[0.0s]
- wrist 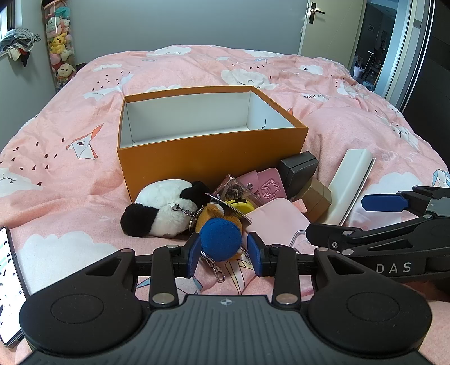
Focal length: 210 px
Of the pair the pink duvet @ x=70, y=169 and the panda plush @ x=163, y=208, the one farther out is the pink duvet.
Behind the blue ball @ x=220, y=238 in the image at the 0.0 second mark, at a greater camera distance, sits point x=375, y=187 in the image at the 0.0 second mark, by 0.075 m.
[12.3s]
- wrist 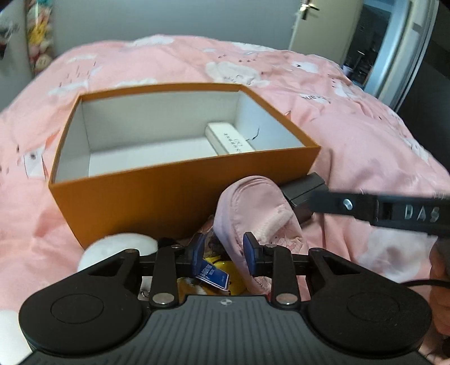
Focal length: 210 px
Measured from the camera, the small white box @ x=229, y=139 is 0.378 m away.
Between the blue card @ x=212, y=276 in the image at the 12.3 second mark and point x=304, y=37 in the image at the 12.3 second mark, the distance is 2.355 m.
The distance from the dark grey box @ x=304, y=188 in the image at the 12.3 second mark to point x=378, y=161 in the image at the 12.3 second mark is 0.137 m.
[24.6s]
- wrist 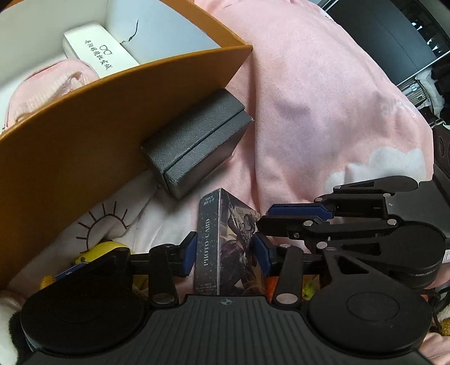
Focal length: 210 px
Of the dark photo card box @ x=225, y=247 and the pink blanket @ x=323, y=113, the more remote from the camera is the pink blanket.
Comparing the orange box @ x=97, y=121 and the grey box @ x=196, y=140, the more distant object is the grey box.
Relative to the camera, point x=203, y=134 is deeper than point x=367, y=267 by 0.063 m.
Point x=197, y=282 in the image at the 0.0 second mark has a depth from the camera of 0.216 m.
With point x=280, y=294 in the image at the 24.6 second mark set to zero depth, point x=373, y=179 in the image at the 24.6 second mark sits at 0.108 m.
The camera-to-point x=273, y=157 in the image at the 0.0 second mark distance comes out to 0.356 m.
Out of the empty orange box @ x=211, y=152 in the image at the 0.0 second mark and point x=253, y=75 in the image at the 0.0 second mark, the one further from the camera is point x=253, y=75 in the image at the 0.0 second mark.
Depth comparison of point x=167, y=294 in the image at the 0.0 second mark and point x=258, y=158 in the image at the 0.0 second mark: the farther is point x=258, y=158 in the image at the 0.0 second mark.
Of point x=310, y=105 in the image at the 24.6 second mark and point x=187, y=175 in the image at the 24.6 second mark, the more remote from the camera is point x=310, y=105 in the image at the 24.6 second mark.
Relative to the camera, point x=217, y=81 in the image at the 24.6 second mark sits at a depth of 0.130 m.
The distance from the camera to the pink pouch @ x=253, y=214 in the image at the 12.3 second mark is 0.168 m.
